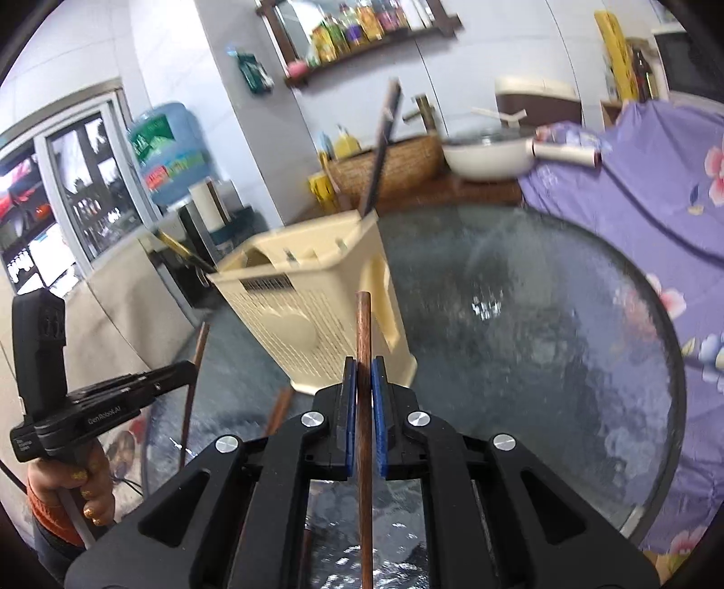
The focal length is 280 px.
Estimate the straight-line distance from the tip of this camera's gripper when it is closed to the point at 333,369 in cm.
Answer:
10.8

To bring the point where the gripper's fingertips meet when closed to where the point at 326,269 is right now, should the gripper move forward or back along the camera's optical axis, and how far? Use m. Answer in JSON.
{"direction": "forward", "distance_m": 0.025}

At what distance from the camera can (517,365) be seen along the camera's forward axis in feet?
0.726

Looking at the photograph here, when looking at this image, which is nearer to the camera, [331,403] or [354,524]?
[331,403]

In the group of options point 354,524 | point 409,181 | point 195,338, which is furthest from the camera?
point 409,181

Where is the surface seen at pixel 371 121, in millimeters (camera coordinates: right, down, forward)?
(42, -713, 1008)

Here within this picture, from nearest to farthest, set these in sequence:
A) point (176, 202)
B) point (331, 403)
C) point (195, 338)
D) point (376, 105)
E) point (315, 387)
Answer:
point (331, 403) → point (315, 387) → point (195, 338) → point (176, 202) → point (376, 105)

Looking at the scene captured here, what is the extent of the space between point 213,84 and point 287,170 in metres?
0.480

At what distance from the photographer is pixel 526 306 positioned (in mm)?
277

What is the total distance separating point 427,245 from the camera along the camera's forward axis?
475 mm

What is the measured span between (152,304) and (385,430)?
4.005 feet

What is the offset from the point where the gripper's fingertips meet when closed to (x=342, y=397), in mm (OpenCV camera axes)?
(-8, -1, -38)

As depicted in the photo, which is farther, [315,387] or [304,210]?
[304,210]

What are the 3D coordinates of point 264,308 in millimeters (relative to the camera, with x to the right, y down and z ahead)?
(-76, 13, 208)

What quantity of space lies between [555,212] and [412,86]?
29.54 inches

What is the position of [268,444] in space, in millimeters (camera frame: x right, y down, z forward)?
(-26, 42, 67)

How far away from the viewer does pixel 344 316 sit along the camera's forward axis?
176 mm

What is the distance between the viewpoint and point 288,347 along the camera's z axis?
239mm

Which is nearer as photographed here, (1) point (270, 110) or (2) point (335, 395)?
(2) point (335, 395)

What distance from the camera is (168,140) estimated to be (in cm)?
69.4

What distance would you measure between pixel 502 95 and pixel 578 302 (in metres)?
0.766

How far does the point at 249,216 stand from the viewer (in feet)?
3.018

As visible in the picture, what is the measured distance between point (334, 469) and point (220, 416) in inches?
11.93

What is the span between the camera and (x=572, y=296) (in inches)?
10.05

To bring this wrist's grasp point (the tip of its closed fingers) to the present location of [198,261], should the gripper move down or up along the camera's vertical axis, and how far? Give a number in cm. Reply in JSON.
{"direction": "up", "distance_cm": 6.3}

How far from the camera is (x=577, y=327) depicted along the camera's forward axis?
0.221m

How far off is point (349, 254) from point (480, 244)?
1.086 ft
